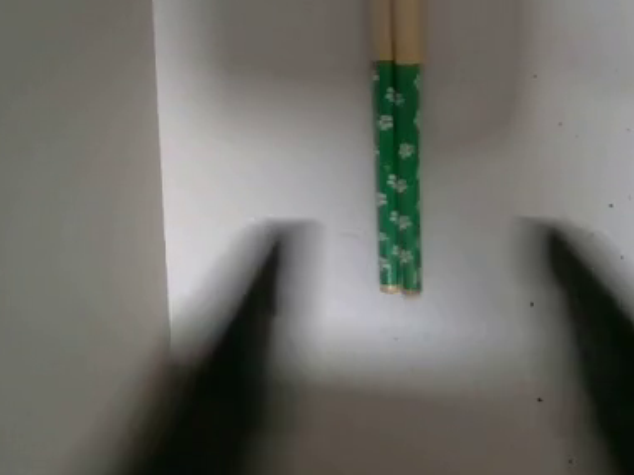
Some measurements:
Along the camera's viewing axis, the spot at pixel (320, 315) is 0.195 meters out.
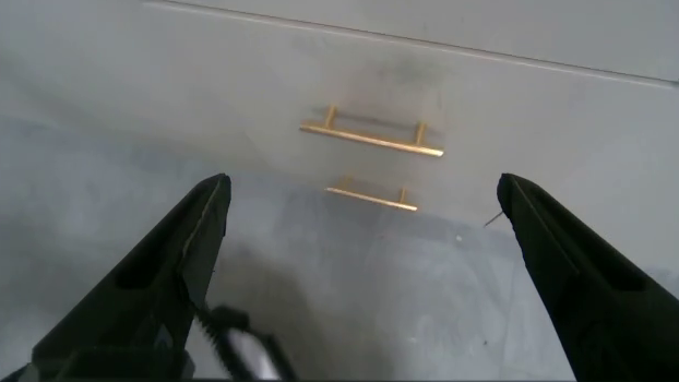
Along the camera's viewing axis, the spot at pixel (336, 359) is 0.695 meters out.
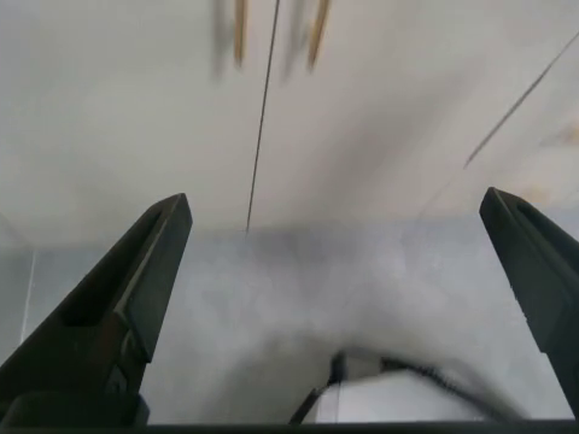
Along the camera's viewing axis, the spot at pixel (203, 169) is 0.589 meters out.
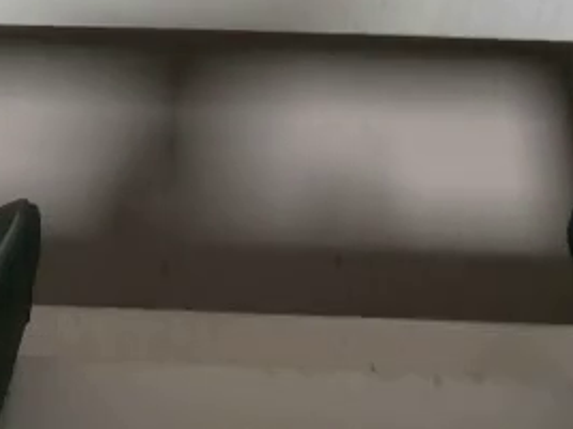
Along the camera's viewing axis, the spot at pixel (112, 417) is 0.128 meters out.
